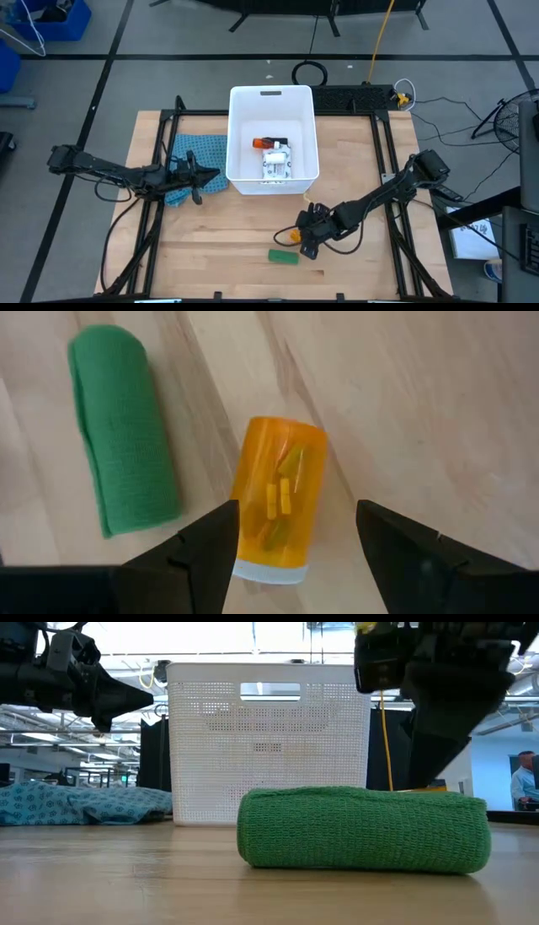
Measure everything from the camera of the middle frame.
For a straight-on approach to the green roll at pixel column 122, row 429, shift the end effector 3.3 inches to the left and 1.0 inches up.
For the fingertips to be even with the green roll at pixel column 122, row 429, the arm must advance 1.4 inches.
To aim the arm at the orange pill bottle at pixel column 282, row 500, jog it 0.2 inches to the left and 0.1 inches up.
